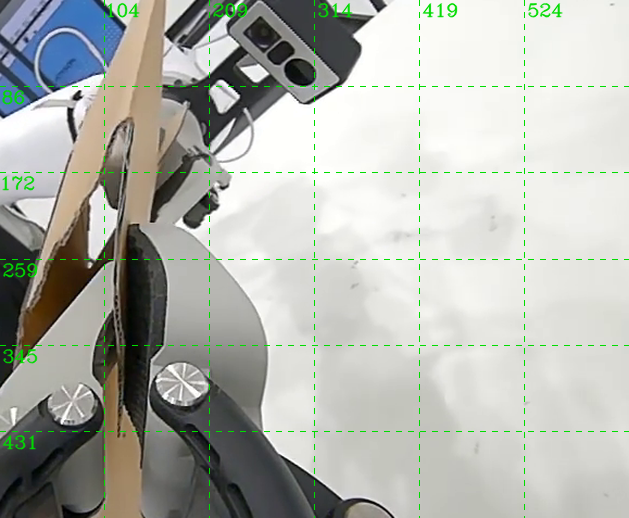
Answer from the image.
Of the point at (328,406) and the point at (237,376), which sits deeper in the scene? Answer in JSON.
{"value": "point at (328,406)"}
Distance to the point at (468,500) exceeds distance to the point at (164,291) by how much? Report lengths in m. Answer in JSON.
{"value_m": 0.167}
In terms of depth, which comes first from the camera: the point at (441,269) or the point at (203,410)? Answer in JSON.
{"value": "point at (203,410)"}
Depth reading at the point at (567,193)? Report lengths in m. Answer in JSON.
{"value_m": 0.346}
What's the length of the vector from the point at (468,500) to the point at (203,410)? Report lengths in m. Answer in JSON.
{"value_m": 0.222}
